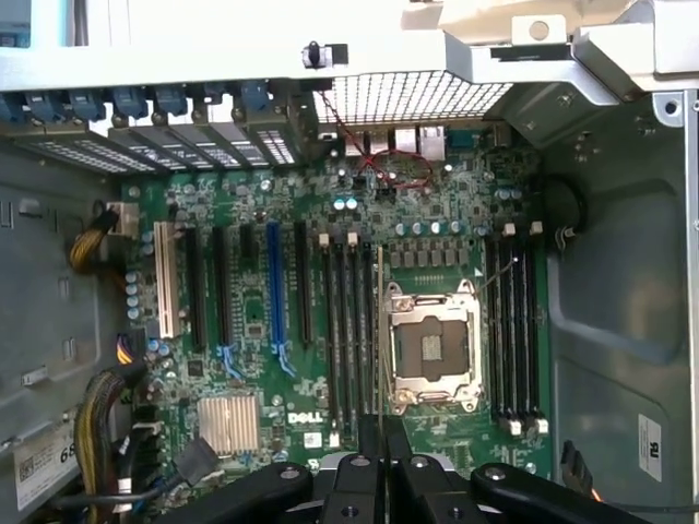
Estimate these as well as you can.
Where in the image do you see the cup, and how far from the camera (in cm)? I can't tell, because I don't see any cup.
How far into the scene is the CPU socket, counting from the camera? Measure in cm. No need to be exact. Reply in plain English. 33 centimeters, roughly.
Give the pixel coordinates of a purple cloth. This photo doesn't show any purple cloth.
